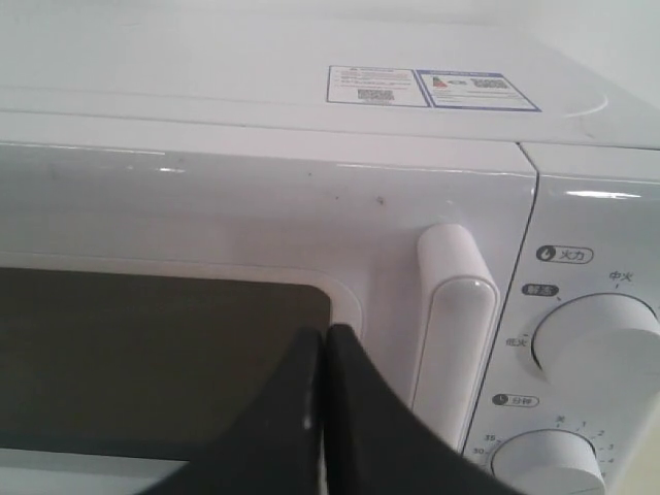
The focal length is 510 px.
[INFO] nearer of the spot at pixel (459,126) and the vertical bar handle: The vertical bar handle
